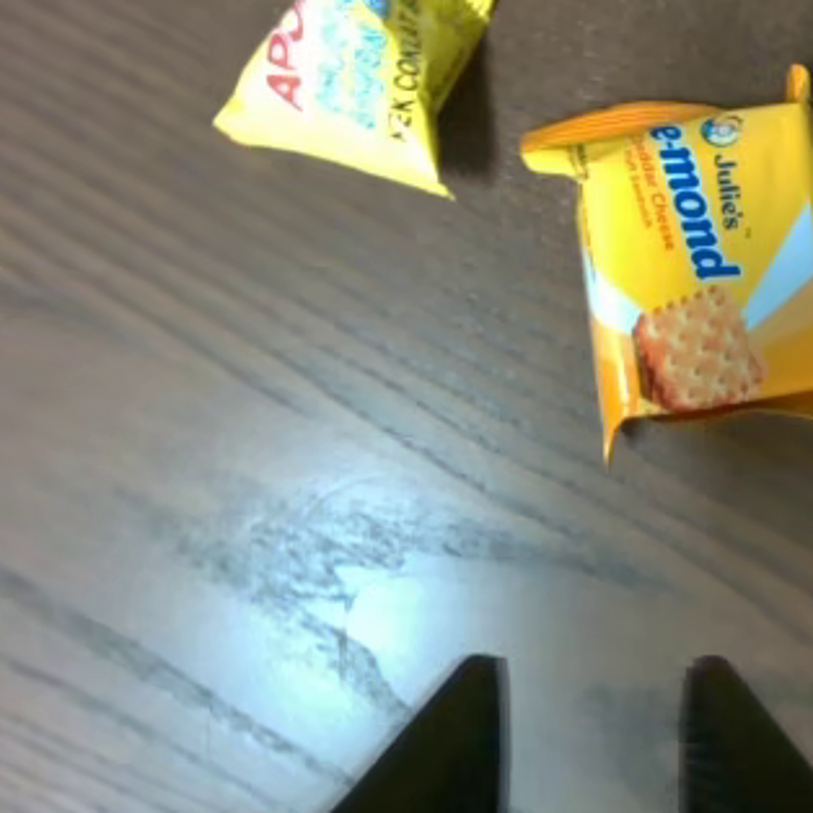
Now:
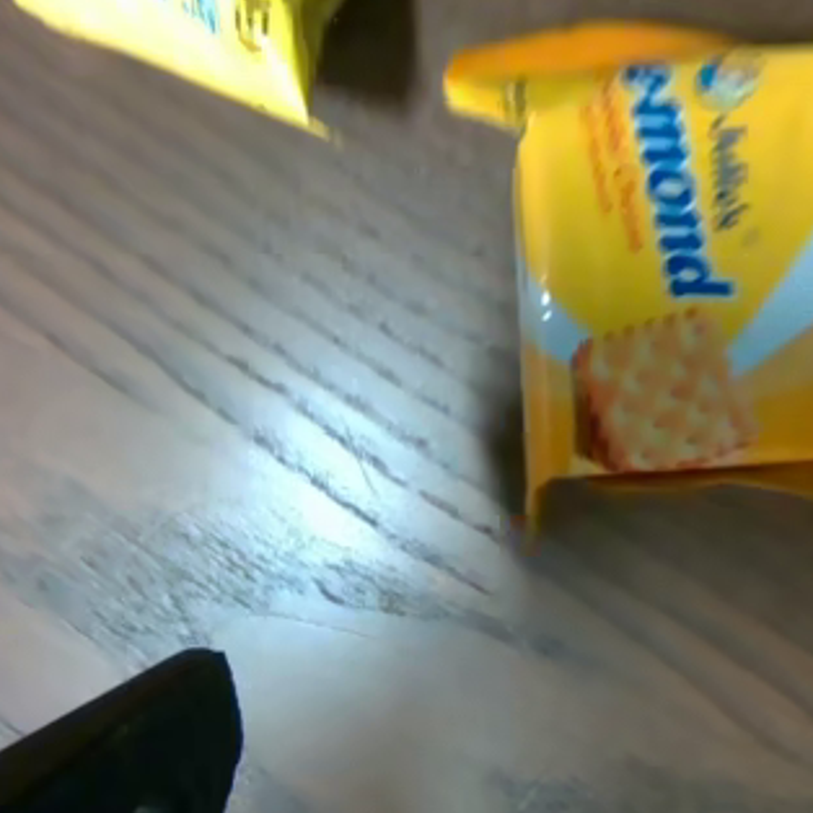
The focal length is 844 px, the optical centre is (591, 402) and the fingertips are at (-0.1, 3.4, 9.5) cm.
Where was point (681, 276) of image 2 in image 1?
[703, 264]
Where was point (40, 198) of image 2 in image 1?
[222, 265]
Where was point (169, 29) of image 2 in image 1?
[338, 133]
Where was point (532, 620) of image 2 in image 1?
[610, 554]
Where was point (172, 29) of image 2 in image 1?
[340, 132]
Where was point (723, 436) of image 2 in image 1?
[744, 375]
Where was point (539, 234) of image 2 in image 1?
[602, 244]
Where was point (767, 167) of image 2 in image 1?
[754, 185]
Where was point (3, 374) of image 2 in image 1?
[193, 400]
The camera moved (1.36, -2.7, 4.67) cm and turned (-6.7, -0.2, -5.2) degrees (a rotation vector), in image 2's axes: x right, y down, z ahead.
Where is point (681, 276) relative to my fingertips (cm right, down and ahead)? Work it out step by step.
Match in image 1: (703, 264)
Lens distortion: small
Corrected for the turn = (703, 264) rotated by (6.7, 0.2, 5.2) degrees = (726, 172)
Disparity in y = 172 - 276 = -104 px
Pixels from centre = 172 - 402 = -230 px
Depth = (focal length * move down - pixels from centre * move ahead) / disparity = (844 * (-2.7) - (-230) * 4.67) / (-104) = (-2278.8 - (-1074.1)) / (-104) = -1204.7 / (-104) = 11.6 cm
Right of the camera = (x - centre x) * depth / focal length = (681 - 591) * 11.6 / 844 = 1.2 cm
Down from the camera = (y - centre y) * depth / focal length = (276 - 402) * 11.6 / 844 = -1.7 cm
Offset = (right, down, depth) - fingertips = (1.2, -1.7, 11.6) - (-0.1, 3.4, 9.5) = (1.3, -5.1, 2.1) cm
Between the fingers? no
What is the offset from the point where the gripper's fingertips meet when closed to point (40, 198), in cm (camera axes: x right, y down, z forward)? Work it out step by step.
Match in image 1: (222, 265)
Lens distortion: small
Corrected for the turn = (222, 265) rotated by (6.7, 0.2, 5.2) degrees = (234, 128)
Disparity in x = 234 - 40 = 194 px
Pixels from centre = 234 - 591 = -357 px
Depth = (focal length * move right - pixels from centre * move ahead) / disparity = (844 * 1.36 - (-357) * 4.67) / 194 = (1147.84 - (-1667.19)) / 194 = 2815.03 / 194 = 14.5 cm
Right of the camera: about -9.6 cm
Down from the camera: about -3.6 cm
Offset = (right, down, depth) - fingertips = (-9.6, -3.6, 14.5) - (-0.1, 3.4, 9.5) = (-9.5, -7.0, 5.0) cm
Between the fingers? no
